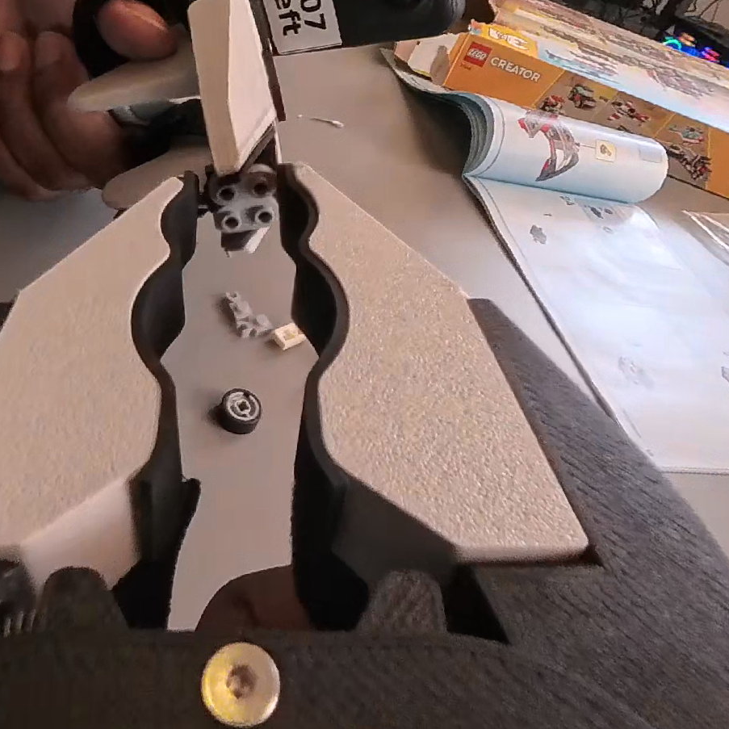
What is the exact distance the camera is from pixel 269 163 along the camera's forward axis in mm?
150

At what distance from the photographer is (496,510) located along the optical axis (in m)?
0.076

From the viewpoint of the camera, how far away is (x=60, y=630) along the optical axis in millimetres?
57

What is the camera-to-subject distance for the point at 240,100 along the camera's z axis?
143 mm

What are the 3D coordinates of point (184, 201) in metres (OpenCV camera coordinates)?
(-0.035, -0.031, 0.116)

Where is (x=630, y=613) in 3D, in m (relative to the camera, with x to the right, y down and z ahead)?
(0.023, 0.021, 0.071)

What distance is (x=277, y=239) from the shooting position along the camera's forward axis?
11.71 inches

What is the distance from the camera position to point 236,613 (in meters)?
0.189

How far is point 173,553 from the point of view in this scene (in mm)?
190

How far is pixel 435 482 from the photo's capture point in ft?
0.254

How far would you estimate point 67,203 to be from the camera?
0.256 meters
